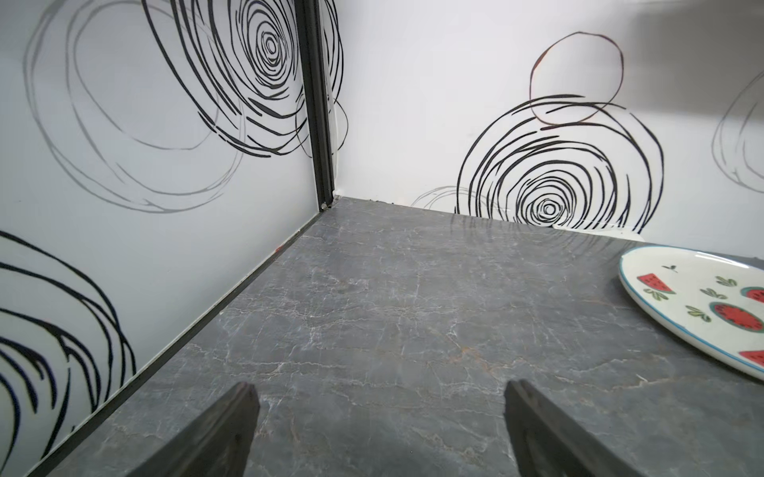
Input: What's the forward offset of the watermelon-print plate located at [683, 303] from the fingertips along the tool axis? Round it.
Output: 0.17 m.
Input: Should you shift left or right to be lined up with the watermelon-print plate?
Output: Right.
